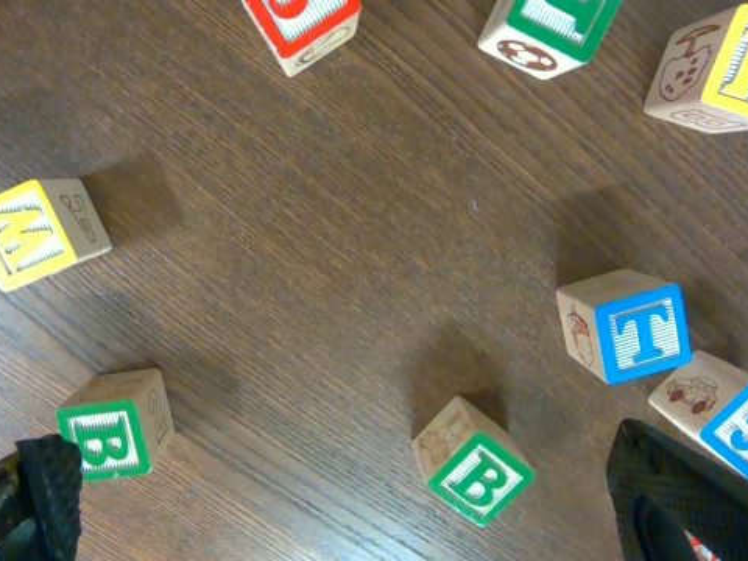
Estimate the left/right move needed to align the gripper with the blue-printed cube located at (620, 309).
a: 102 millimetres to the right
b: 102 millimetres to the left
a: 102 millimetres to the right
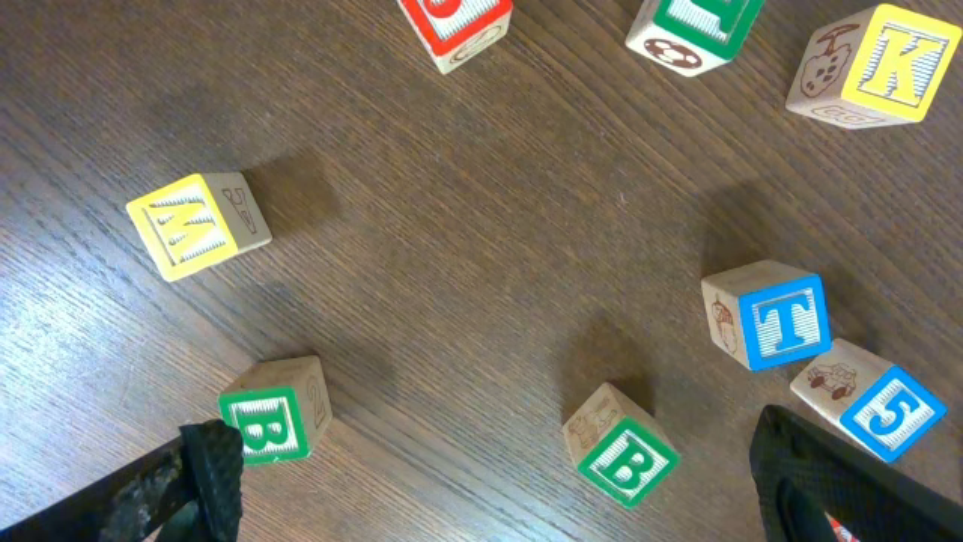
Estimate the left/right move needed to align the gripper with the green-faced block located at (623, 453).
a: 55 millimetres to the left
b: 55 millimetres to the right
b: 55 millimetres to the right
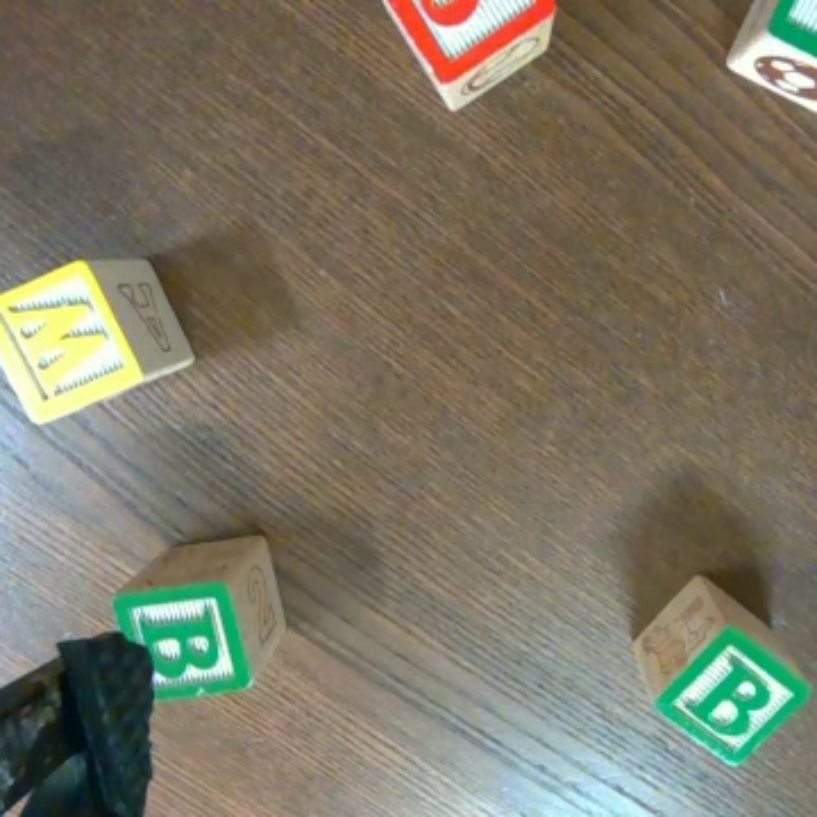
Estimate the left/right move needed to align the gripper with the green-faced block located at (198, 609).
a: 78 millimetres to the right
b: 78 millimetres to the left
b: 78 millimetres to the left
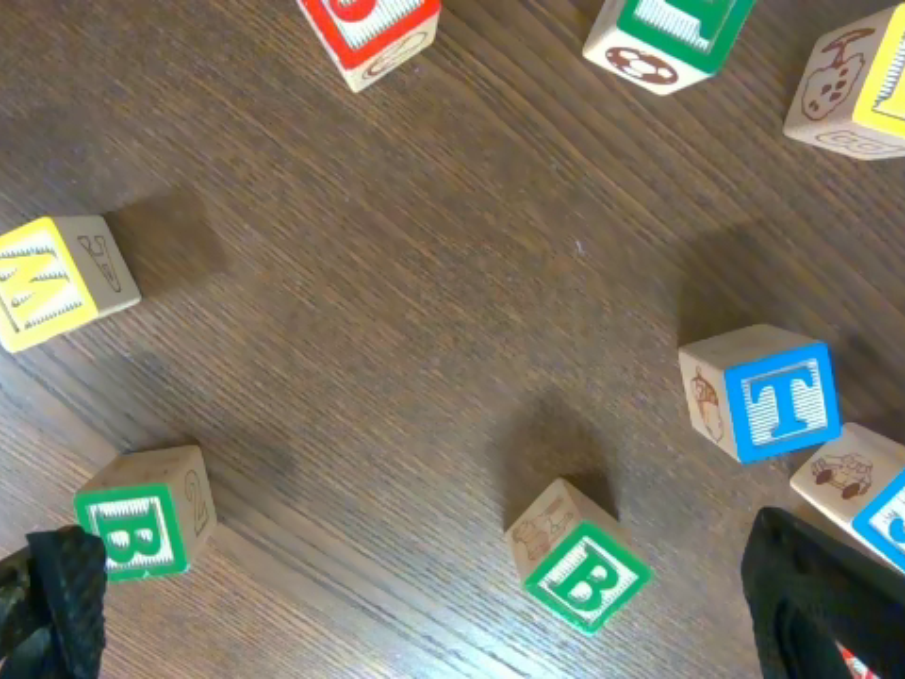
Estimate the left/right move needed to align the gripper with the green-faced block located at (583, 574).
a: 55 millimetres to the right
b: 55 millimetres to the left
a: 55 millimetres to the right
